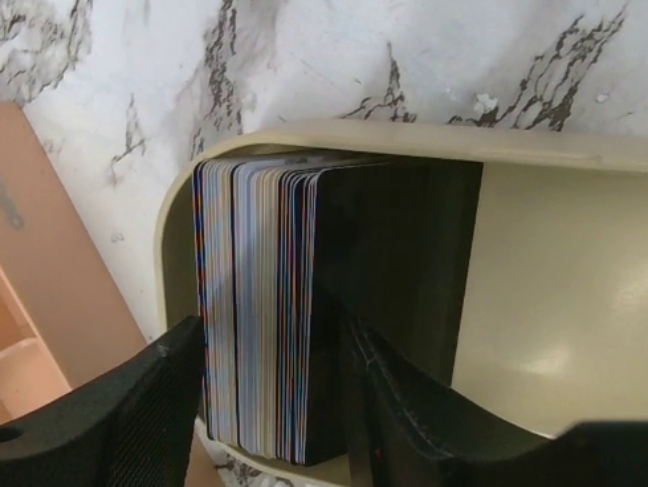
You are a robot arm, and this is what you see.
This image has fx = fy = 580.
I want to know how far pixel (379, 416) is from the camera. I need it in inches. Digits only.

3.4

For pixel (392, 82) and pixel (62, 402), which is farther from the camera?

pixel (392, 82)

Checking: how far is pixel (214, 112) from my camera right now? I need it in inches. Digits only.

7.4

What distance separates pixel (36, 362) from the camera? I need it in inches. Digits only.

8.5

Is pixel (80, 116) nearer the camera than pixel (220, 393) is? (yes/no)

no

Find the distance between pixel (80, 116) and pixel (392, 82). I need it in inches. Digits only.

4.5

